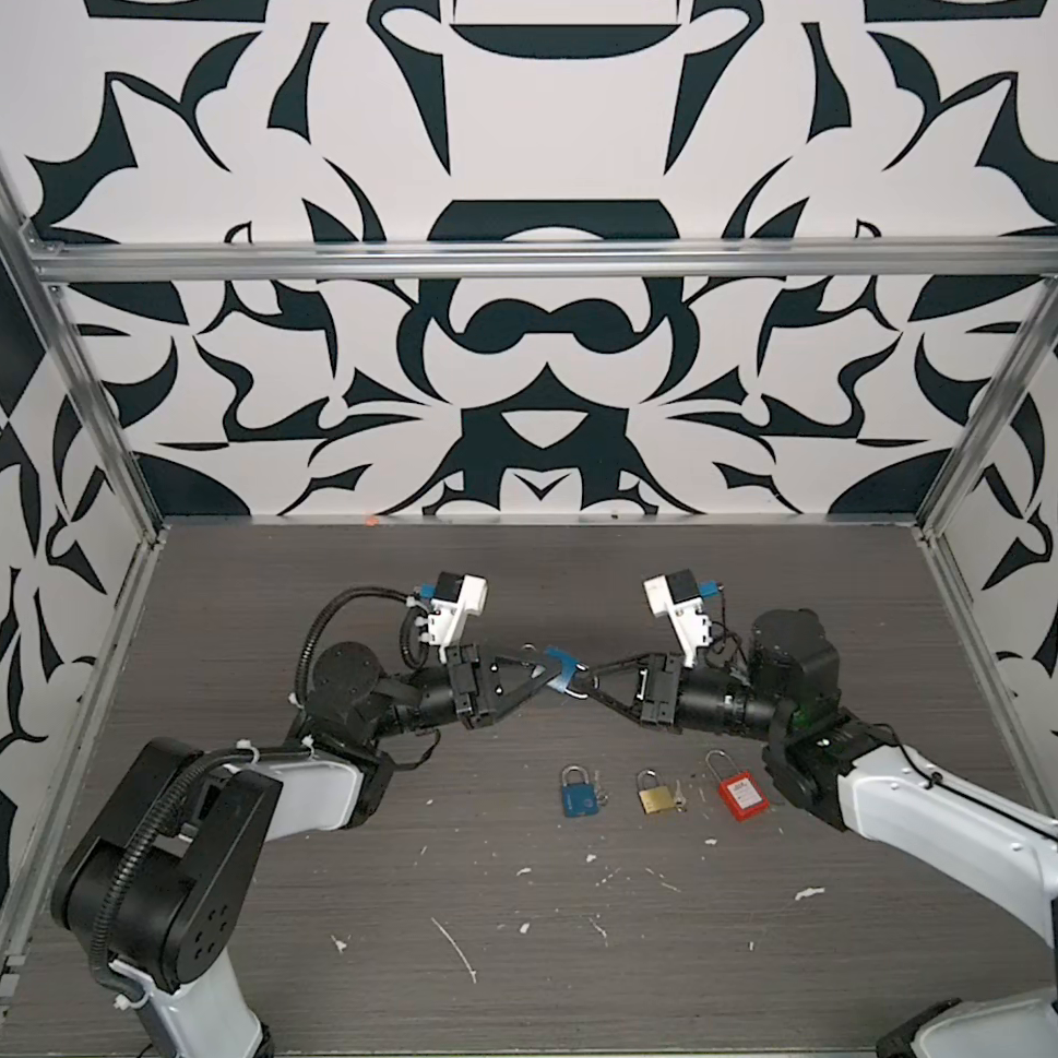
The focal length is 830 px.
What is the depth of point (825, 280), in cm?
99.9
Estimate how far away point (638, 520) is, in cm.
128.0
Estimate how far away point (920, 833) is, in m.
0.569
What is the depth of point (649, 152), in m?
0.879
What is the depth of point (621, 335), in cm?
105.8
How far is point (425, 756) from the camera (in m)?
0.786
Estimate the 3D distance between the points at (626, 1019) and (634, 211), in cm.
86.0
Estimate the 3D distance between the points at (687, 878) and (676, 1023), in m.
0.151
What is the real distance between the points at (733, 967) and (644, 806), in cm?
19.0
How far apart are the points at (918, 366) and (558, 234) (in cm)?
51.9
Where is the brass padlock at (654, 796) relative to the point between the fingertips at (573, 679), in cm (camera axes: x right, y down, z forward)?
11.0, 15.2, 18.8
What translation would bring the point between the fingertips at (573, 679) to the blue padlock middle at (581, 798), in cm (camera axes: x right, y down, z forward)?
2.3, 15.1, 17.3
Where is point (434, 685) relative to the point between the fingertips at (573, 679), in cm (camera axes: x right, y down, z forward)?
-12.9, 0.3, -2.3
